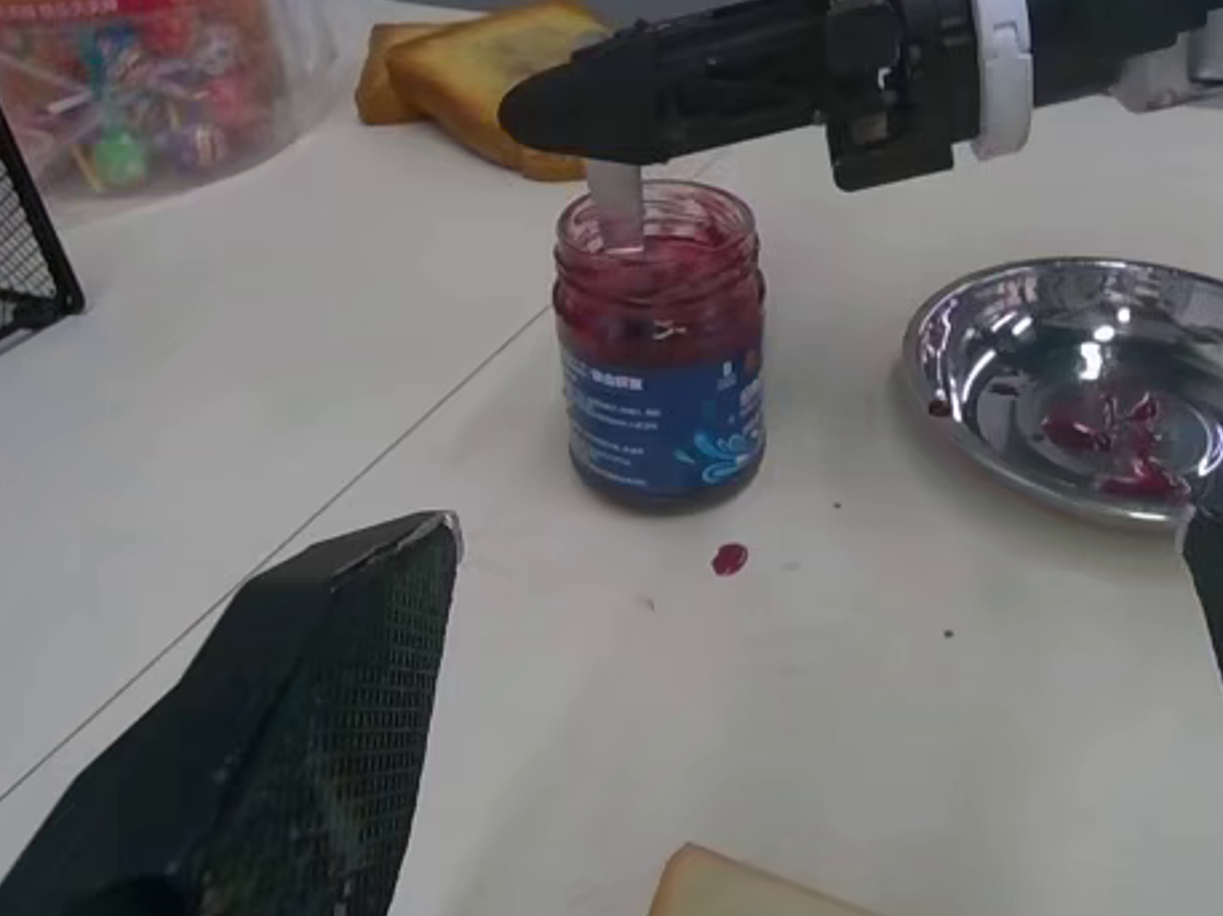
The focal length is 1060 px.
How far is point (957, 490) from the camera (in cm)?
31.3
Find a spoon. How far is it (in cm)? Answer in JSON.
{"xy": [612, 206], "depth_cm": 26.7}
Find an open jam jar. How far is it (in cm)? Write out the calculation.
Position in the image: (658, 343)
Edge pixels: (659, 180), (659, 508)
Span in pixels = 508 - 180 = 328 px
Real span ≈ 9.0 cm
Distance = focal length * real span / span in pixels = 1060 * 9.0 / 328 = 29.1 cm
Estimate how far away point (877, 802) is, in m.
0.23
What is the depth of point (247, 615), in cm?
7.2
